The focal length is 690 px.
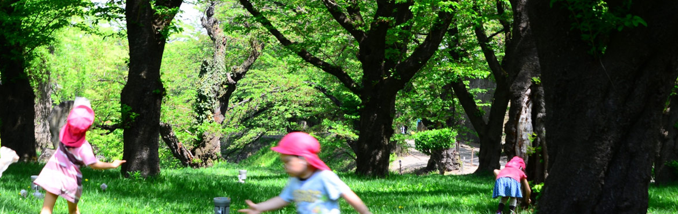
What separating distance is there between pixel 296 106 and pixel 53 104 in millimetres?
11897

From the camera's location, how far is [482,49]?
22672 millimetres

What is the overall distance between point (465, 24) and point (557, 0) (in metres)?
12.5

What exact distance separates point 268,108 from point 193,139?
8113 millimetres

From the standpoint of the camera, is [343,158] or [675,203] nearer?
[675,203]

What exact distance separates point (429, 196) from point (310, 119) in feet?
83.3

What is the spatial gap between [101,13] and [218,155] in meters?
16.1

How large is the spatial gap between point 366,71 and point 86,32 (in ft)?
24.4

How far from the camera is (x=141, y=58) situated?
13720mm

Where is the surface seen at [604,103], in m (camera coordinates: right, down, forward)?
(2.47, -0.03, 6.72)

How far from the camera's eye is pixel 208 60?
2822 cm

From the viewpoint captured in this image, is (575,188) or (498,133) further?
(498,133)

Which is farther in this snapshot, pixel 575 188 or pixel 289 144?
pixel 575 188

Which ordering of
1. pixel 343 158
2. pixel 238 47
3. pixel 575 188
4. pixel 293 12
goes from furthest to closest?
pixel 343 158
pixel 238 47
pixel 293 12
pixel 575 188

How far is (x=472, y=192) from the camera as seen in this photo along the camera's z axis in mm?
15213

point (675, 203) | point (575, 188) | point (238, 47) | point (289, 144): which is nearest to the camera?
point (289, 144)

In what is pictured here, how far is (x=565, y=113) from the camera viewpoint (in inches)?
277

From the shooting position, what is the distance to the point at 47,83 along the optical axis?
25.9m

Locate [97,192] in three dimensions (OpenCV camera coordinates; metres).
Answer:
(-3.87, 1.37, 10.76)

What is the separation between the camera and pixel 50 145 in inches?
926

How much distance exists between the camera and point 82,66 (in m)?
33.6

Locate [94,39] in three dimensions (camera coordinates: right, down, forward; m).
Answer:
(-12.51, -3.46, 34.64)

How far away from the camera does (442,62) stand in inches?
894
